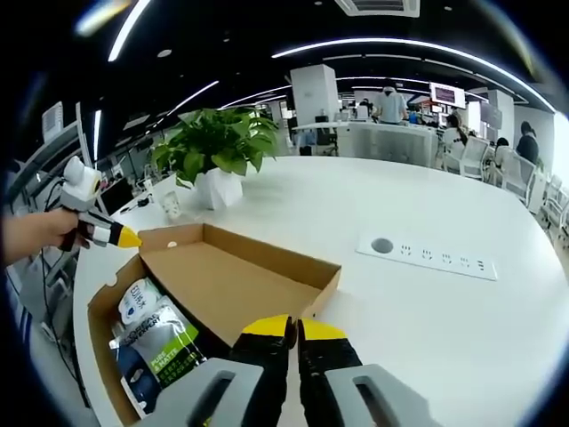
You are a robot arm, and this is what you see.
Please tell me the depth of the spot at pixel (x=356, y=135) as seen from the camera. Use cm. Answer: Roughly 85.8 cm.
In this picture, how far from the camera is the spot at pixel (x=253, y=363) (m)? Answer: Roughly 0.060 m.
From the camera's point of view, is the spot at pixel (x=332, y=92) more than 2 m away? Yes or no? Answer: Yes.
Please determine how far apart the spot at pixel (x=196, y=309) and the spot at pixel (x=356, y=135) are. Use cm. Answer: Roughly 99.8 cm.
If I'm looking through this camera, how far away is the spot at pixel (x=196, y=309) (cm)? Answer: Roughly 15.9 cm.
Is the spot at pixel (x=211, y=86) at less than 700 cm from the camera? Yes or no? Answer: Yes.
